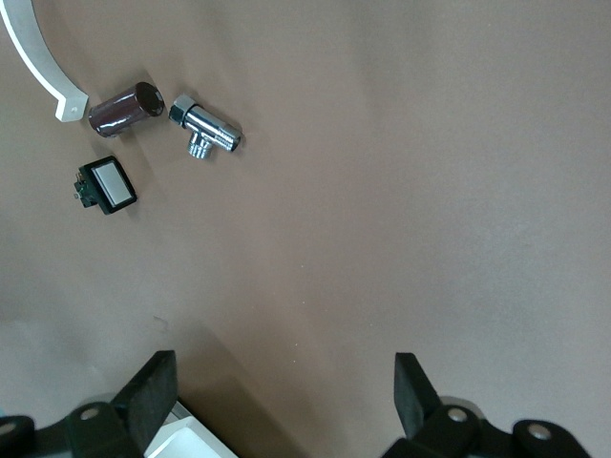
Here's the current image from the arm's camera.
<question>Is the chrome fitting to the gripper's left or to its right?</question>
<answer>left</answer>
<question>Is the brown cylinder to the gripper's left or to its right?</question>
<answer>left</answer>
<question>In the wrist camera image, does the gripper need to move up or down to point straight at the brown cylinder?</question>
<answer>up</answer>
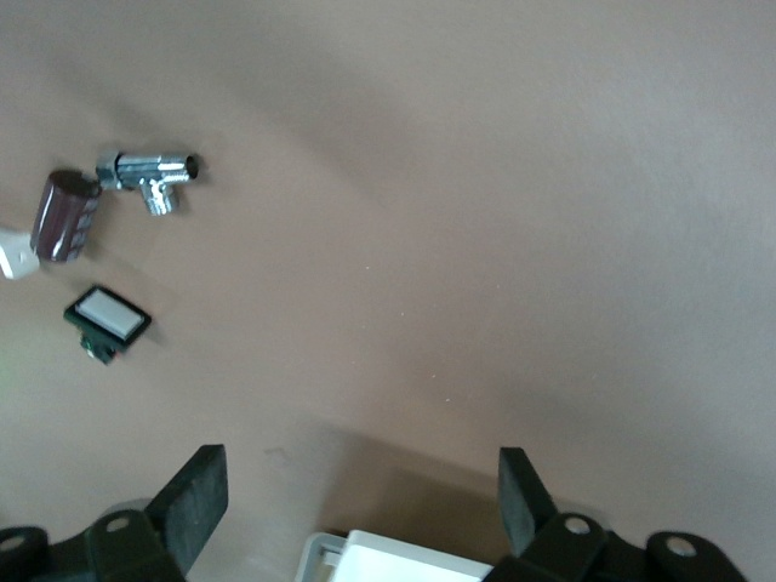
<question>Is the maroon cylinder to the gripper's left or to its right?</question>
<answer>left</answer>
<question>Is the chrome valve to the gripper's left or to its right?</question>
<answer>left</answer>
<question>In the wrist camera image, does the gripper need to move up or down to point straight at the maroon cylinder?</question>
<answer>up</answer>
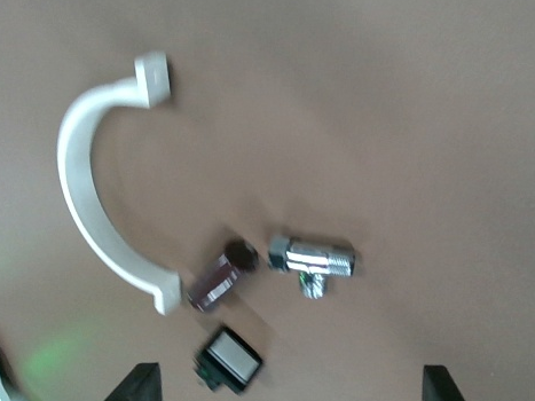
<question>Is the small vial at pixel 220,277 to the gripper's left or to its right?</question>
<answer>left</answer>
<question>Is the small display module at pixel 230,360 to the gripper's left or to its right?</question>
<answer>left</answer>
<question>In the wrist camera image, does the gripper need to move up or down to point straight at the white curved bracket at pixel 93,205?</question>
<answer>up</answer>
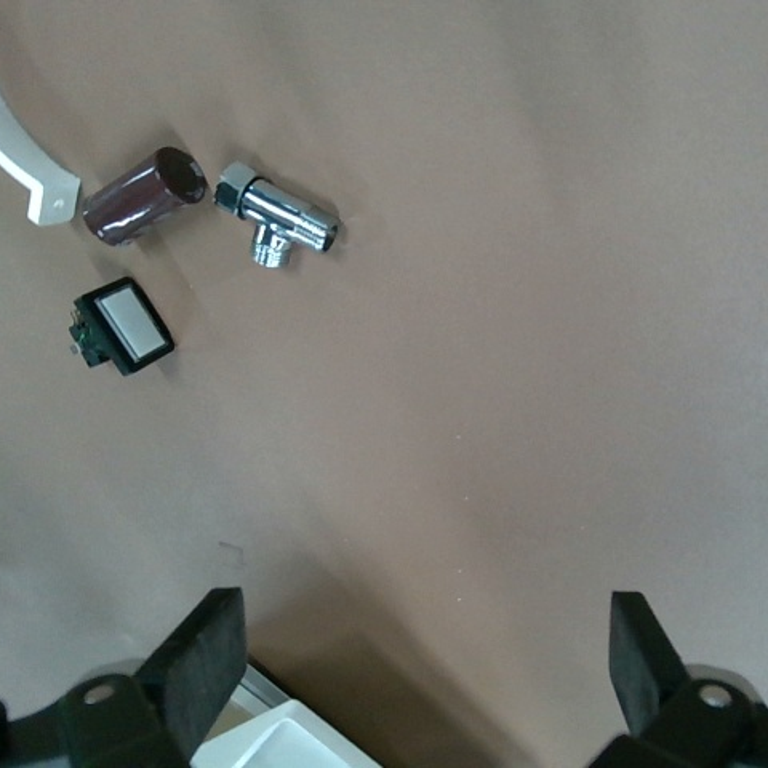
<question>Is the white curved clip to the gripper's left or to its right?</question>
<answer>left</answer>
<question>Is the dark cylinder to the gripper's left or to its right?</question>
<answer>left</answer>
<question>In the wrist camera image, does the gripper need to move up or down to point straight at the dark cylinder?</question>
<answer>up</answer>
